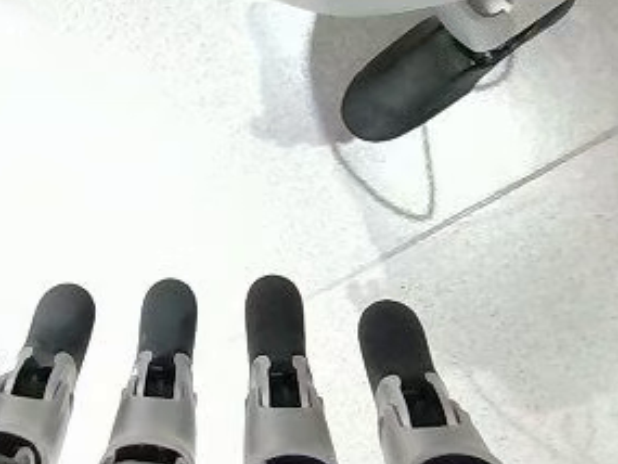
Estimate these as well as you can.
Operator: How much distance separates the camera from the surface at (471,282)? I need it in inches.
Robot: Looks like 22.0 inches.
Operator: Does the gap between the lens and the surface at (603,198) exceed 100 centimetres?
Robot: Nope
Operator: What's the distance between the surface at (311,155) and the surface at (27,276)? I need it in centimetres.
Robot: Around 29.2 centimetres.
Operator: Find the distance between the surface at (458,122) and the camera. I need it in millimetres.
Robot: It's about 553 millimetres away.
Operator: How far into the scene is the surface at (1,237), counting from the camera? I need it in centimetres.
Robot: 58.2 centimetres.
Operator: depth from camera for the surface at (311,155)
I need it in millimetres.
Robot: It's about 587 millimetres away.
